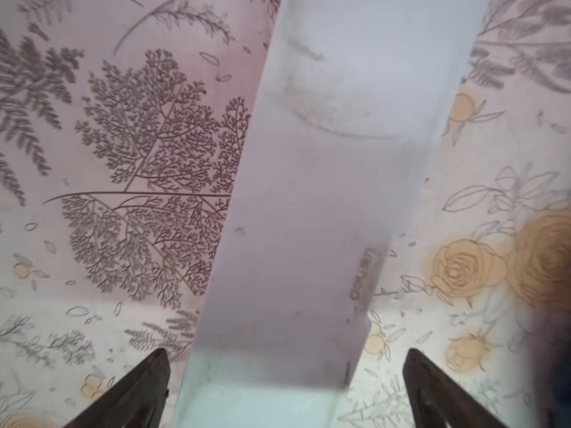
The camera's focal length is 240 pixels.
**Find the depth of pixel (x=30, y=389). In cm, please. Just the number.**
12.4

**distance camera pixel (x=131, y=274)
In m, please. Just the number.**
0.116

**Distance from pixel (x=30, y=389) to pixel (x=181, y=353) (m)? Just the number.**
0.085

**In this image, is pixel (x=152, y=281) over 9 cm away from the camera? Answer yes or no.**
yes

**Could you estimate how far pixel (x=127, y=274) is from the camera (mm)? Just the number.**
116

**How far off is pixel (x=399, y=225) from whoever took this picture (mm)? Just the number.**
106

